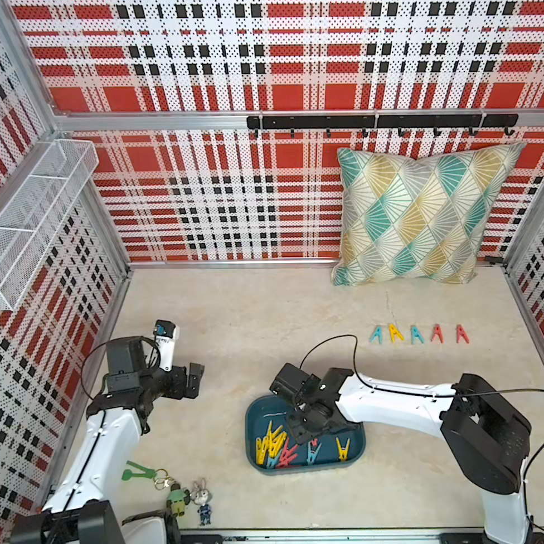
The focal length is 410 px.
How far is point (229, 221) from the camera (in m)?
1.190
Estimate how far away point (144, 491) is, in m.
0.838
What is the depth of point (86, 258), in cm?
109.5
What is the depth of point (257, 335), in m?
1.078
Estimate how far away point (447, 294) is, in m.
1.181
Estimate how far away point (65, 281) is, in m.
0.995
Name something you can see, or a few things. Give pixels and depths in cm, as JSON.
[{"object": "rabbit figurine keychain", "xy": [202, 496], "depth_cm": 79.8}, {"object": "green figurine keychain", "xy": [180, 497], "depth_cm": 80.7}, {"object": "yellow clothespin in box", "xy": [270, 445], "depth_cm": 86.6}, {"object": "geometric patterned pillow", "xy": [422, 218], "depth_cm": 95.6}]
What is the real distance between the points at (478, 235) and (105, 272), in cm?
105.3
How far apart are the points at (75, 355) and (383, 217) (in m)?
0.836
